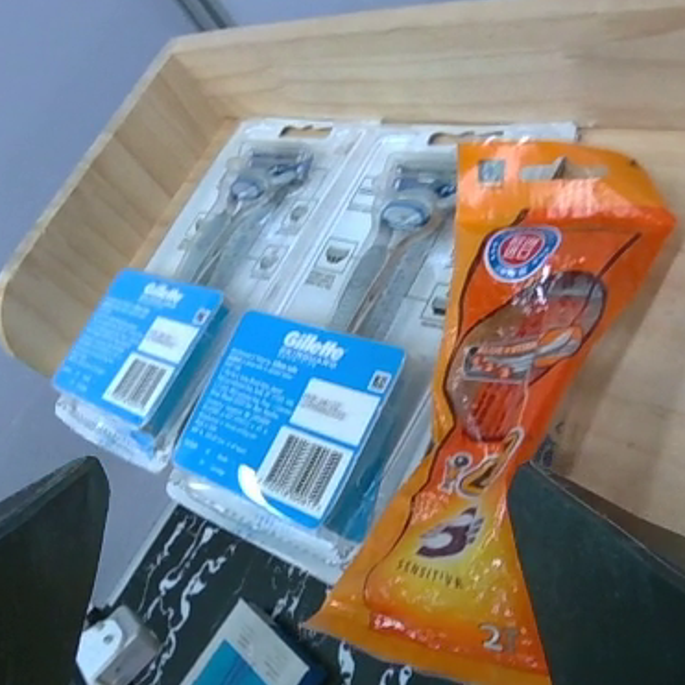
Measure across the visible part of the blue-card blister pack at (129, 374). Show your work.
Real size ≈ 8.3 cm
Edges: (100, 444), (170, 280)
Size in pixels = √((170 - 100)² + (444 - 280)²) = 178 px
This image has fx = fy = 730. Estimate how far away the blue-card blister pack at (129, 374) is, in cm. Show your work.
Depth = focal length · real size / size in pixels = 730 · 8.3 / 178 = 34.0 cm
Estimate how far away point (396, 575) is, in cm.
20.0
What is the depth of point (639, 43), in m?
0.237
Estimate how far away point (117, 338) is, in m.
0.340
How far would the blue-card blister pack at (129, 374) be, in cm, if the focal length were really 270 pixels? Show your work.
Depth = focal length · real size / size in pixels = 270 · 8.3 / 178 = 12.6 cm
